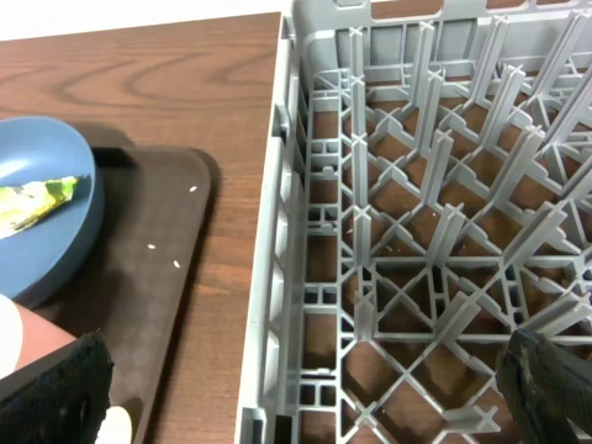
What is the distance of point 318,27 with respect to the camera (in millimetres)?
354

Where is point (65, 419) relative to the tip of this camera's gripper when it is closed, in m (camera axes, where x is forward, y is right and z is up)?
(-0.015, -0.047, -0.005)

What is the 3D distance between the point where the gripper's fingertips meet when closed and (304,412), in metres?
0.193

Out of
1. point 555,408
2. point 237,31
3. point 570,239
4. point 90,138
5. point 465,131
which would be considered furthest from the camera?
point 237,31

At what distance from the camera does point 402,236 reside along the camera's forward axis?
0.982ft

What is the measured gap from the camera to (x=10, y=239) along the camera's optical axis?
369mm

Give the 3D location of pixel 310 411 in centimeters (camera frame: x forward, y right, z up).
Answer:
(25.4, 0.9, -12.0)

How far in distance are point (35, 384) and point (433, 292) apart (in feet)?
0.831

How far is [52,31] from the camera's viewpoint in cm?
51.6

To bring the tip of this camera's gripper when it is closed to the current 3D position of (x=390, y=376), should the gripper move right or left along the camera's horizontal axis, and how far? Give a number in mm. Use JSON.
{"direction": "right", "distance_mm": 63}

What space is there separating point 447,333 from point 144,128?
1.133 feet

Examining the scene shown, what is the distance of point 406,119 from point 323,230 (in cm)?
13.4

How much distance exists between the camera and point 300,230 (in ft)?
0.988

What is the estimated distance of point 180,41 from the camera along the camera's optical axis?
1.560 ft

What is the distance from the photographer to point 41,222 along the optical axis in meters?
0.373

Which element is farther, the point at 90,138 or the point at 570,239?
the point at 90,138

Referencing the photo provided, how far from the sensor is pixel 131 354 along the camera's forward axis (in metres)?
0.305

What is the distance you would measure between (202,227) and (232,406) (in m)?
0.148

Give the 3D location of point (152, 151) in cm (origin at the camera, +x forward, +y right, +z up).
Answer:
(38.6, -13.8, 6.8)

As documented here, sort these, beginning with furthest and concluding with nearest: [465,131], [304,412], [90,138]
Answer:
[90,138], [465,131], [304,412]

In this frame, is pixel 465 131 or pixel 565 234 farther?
pixel 465 131

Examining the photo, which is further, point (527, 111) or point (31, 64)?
point (31, 64)

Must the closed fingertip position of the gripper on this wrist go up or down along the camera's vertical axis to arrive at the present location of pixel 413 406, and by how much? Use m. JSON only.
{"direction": "down", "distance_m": 0.086}

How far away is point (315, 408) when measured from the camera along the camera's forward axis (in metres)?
0.254

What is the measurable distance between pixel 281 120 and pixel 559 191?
21.6 centimetres

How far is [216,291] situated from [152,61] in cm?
30.2

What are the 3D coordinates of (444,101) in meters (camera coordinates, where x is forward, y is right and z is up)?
(0.364, 0.136, 0.110)
